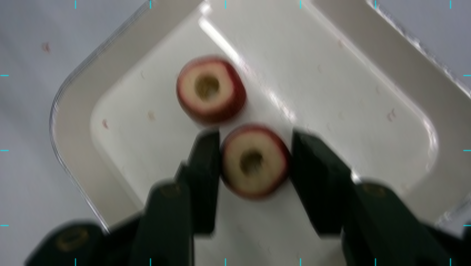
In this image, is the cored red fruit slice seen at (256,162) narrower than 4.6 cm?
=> Yes.
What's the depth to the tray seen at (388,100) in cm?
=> ~11 cm.
